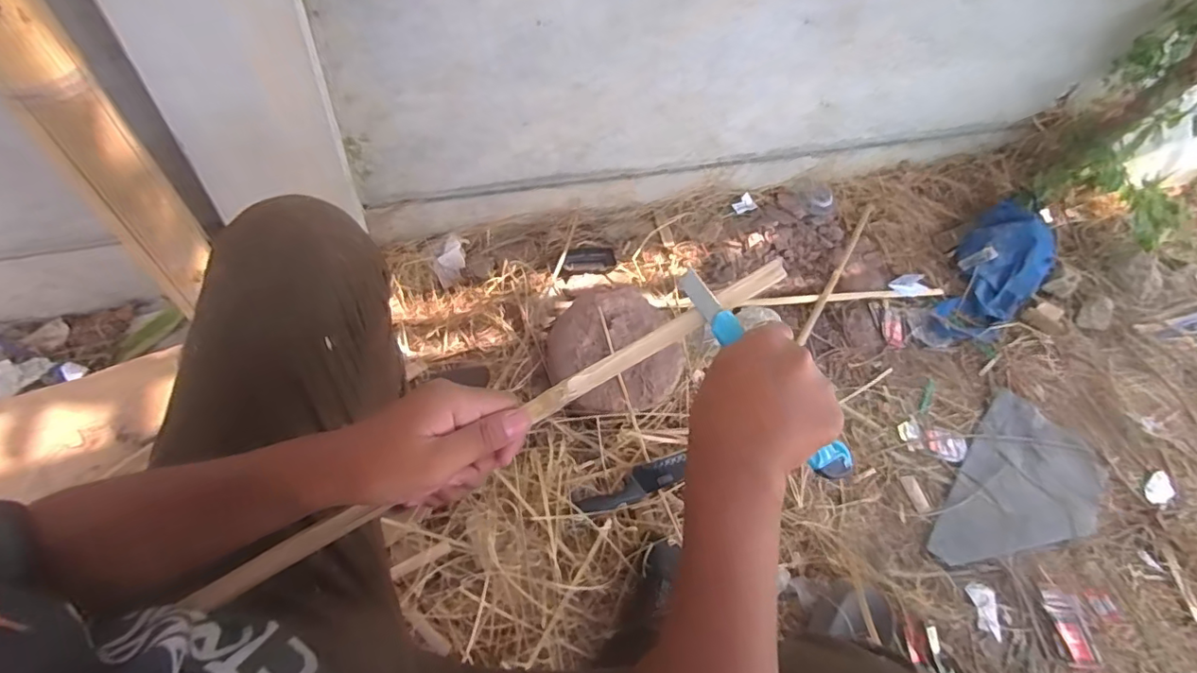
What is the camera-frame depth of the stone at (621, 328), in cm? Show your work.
Edges: (545, 349), (685, 349)
True span across the line of sight ≈ 23.1 cm
Span in the image = 685 − 545 = 140 px
Focal length ≈ 560 px
Depth = focal length × true span / span in the image = 560 × 23.1 / 140 = 92.4 cm
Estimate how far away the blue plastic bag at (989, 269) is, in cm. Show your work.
Edges: (1035, 210), (938, 347)
True span across the line of sight ≈ 35.6 cm
Span in the image = √((1035 − 938)² + (347 − 210)²) = 168 px
Depth = focal length × true span / span in the image = 560 × 35.6 / 168 = 118.7 cm
